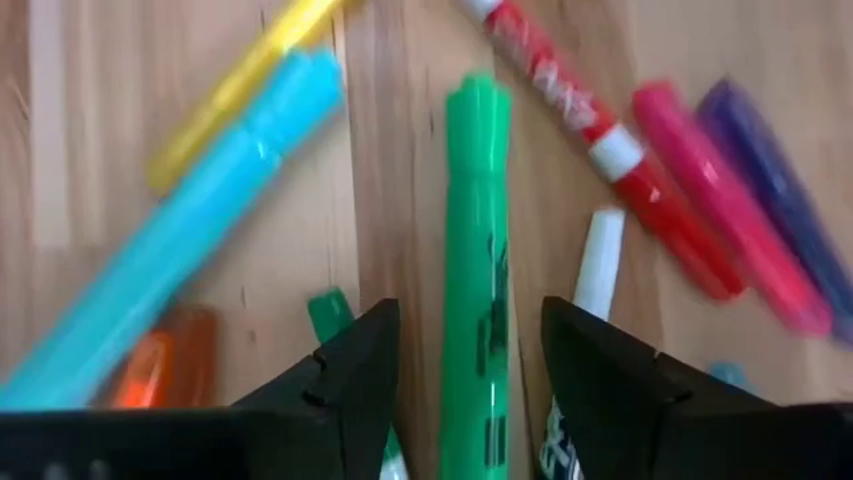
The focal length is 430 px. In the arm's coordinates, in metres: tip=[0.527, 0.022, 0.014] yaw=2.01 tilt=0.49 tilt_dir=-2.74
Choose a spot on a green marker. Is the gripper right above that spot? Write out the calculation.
Green marker: at (475, 368)
Going straight down, the gripper lands at: (476, 314)
Error right in the image ≈ -0.001 m
Error up in the image ≈ -0.013 m
Image right, in the arm's axes = (cos(yaw), sin(yaw)) = (cos(2.01), sin(2.01)) = (-0.425, 0.905)
Image up, in the arm's axes = (-sin(yaw), cos(yaw)) = (-0.905, -0.425)
Move = error right · image right + error up · image up = -0.001 · (-0.425, 0.905) + (-0.013) · (-0.905, -0.425) = (0.012, 0.005) m
Goal = tip + move = (0.527, 0.022) + (0.012, 0.005) = (0.539, 0.027) m
Distance to move = √(0.012² + 0.005²) = 0.013 m
Lined up (within 0.02 m)? 0.013 < 0.02, so yes
